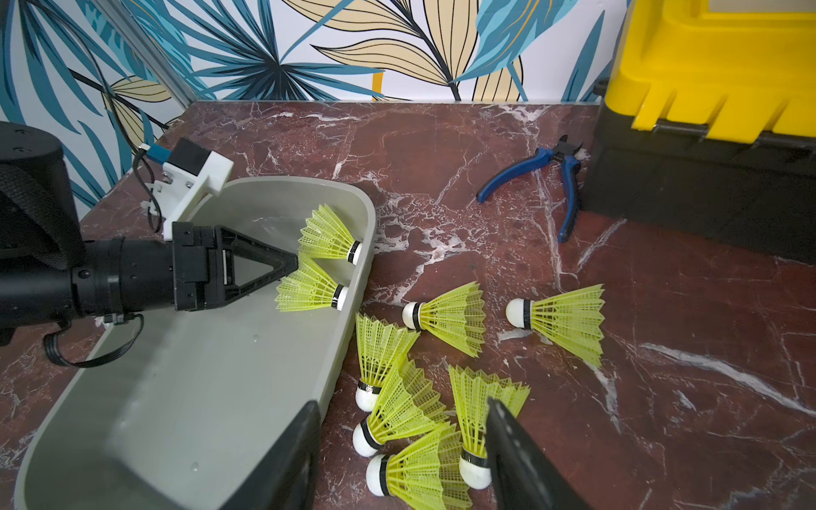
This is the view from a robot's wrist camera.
Q1. If a torch held at the camera lights two identical objects, which ends up lit more weakly, the neon yellow-green shuttlecock seen at (327, 241) or the neon yellow shuttlecock seen at (474, 386)?
A1. the neon yellow-green shuttlecock

Q2. If a crop box centered on the neon yellow shuttlecock seen at (474, 386) were slid until it was centered on the neon yellow-green shuttlecock seen at (327, 241), would it slide right or left?
A2. left

Q3. If a sideways scanning beam hits the neon yellow shuttlecock seen at (474, 386) after the neon yellow-green shuttlecock seen at (327, 241), is it travelling toward the left or right?
A3. right

Q4. If a sonar at the camera pinged, whose echo would come back first, the neon yellow shuttlecock seen at (474, 386) or the neon yellow-green shuttlecock seen at (327, 241)?
A4. the neon yellow shuttlecock

